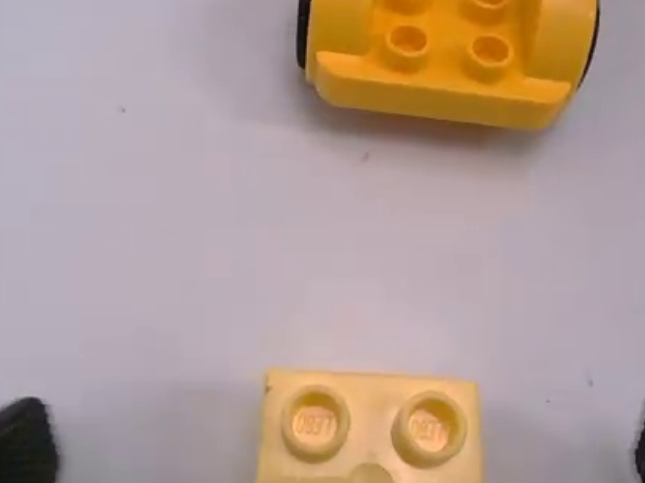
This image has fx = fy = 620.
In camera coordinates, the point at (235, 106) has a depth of 13.8 cm.
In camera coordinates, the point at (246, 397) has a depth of 11.1 cm.
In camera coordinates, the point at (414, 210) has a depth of 12.9 cm.
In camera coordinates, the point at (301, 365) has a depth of 11.4 cm.
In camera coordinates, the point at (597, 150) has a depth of 13.8 cm.
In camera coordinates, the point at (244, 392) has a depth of 11.1 cm.
